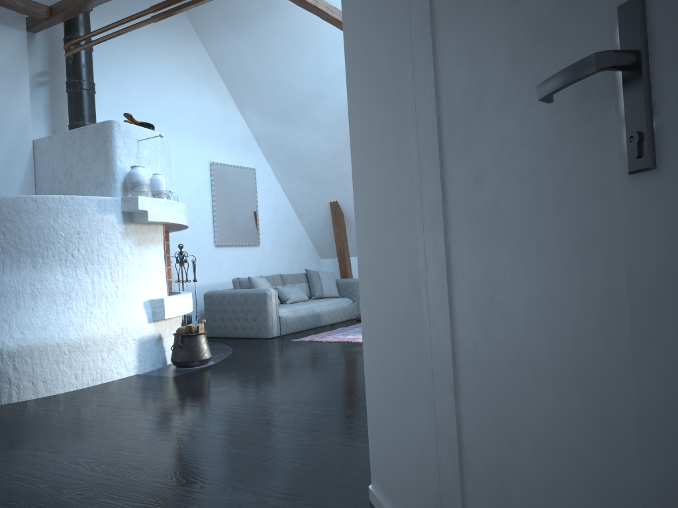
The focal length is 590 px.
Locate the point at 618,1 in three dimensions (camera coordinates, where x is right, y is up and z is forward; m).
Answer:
(0.36, 0.32, 0.75)

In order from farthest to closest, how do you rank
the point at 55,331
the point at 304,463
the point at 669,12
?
the point at 55,331
the point at 304,463
the point at 669,12

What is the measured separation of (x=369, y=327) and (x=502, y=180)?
1098 mm

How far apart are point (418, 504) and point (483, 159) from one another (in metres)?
1.05

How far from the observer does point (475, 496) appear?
130cm

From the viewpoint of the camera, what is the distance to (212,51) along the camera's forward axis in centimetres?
834

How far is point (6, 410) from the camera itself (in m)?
4.10

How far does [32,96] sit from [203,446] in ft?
15.8

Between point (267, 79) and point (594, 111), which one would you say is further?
point (267, 79)

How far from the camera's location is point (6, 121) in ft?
18.7

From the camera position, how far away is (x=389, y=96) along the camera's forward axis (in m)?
1.73

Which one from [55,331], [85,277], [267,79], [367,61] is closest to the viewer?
[367,61]

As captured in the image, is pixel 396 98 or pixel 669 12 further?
pixel 396 98

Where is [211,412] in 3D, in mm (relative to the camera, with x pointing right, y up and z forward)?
(-798, -993, 3678)

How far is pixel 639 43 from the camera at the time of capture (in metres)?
0.71

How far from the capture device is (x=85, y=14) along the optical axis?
6161 millimetres

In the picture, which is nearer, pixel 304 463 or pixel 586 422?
pixel 586 422

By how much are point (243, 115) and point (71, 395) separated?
5.51m

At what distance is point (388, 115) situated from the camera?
5.75 feet

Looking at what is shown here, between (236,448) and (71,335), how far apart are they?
2.43 meters

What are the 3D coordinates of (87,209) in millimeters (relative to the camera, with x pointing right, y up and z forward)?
(-2160, 384, 5048)

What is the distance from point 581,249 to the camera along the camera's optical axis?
87 centimetres

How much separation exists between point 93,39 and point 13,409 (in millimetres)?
4493
